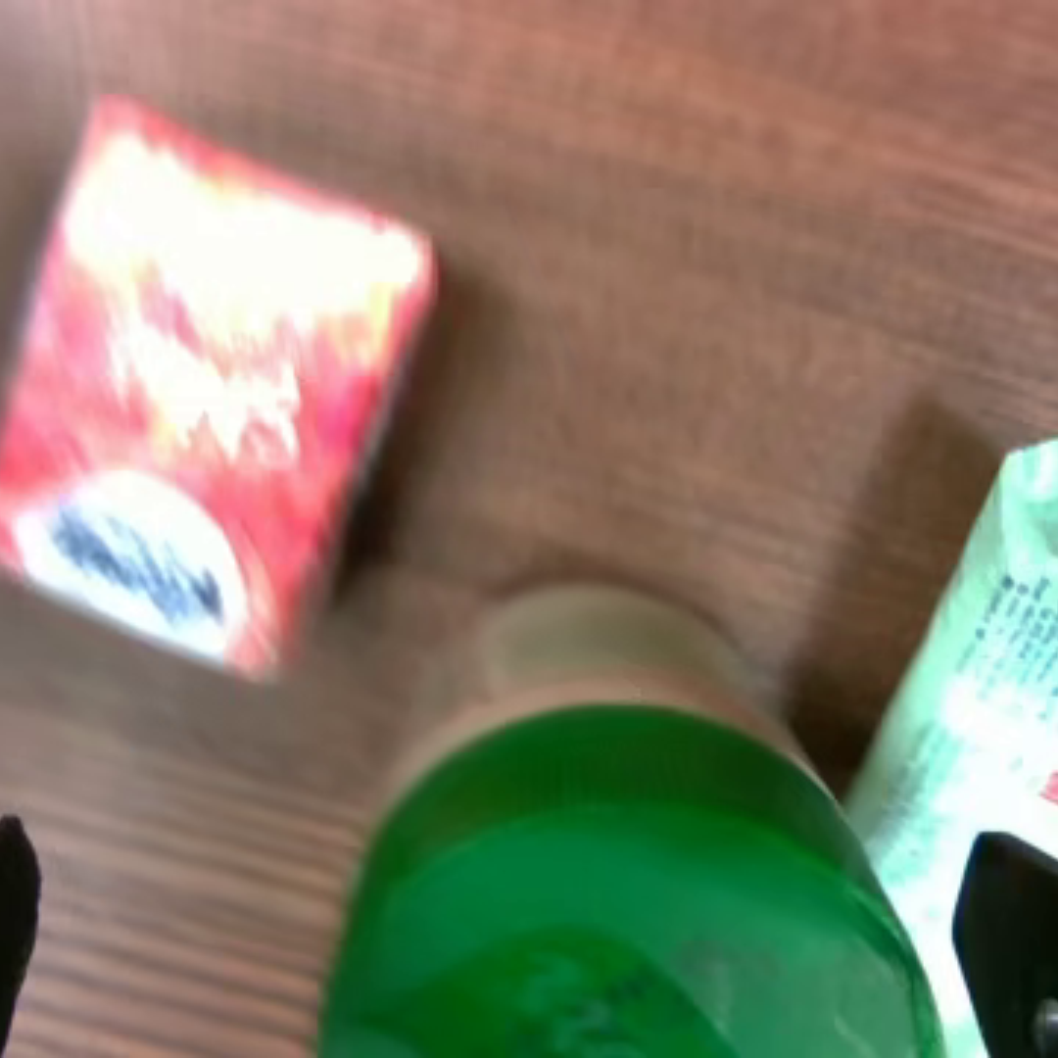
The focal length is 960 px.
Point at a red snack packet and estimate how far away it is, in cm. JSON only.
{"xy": [233, 292], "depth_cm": 13.9}
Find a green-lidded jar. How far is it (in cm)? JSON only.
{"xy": [618, 906], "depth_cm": 9.4}
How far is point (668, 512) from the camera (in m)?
0.170
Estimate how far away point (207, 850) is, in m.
0.187
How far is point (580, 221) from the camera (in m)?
0.161
